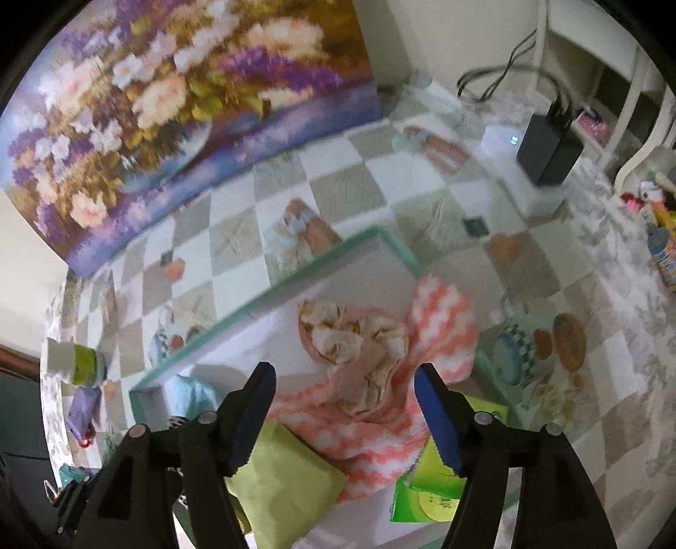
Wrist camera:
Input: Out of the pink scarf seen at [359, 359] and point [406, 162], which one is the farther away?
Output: Point [406, 162].
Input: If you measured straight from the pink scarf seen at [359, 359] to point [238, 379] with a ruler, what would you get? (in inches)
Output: approx 4in
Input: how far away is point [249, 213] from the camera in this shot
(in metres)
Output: The camera is 0.26m from point [249, 213].
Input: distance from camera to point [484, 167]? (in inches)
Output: Looks like 9in.
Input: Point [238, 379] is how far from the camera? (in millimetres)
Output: Roughly 198mm.
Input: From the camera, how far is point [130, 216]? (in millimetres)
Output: I'd estimate 276mm.
